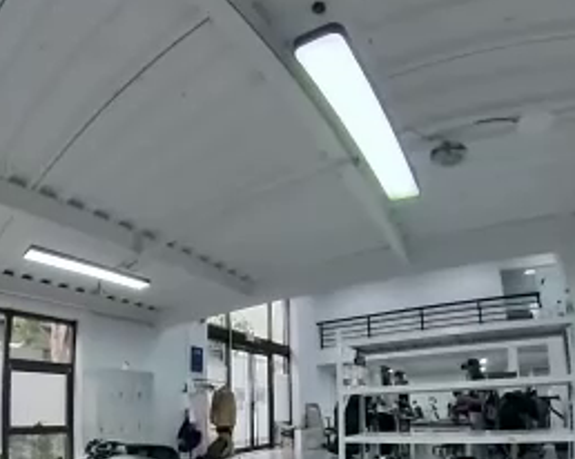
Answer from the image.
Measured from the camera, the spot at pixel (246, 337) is 6.2 metres away.
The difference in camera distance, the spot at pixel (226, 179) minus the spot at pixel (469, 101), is 0.6 metres.
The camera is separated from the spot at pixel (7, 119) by 1.8 metres.
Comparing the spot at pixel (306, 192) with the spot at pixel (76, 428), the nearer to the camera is the spot at pixel (306, 192).
